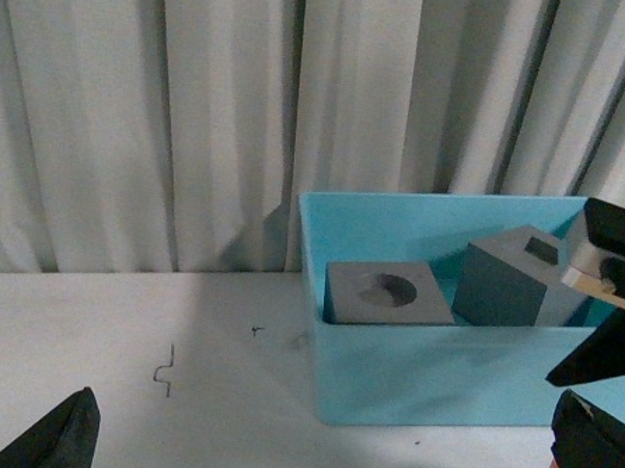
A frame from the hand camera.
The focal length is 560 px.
is the blue box near <446, 370> more right than the gripper fingers
A) Yes B) No
Answer: A) Yes
Determine if the end effector, advanced 60 cm along its pointing direction, would still be short of the blue box near <446, 370>.
A) Yes B) No
Answer: B) No
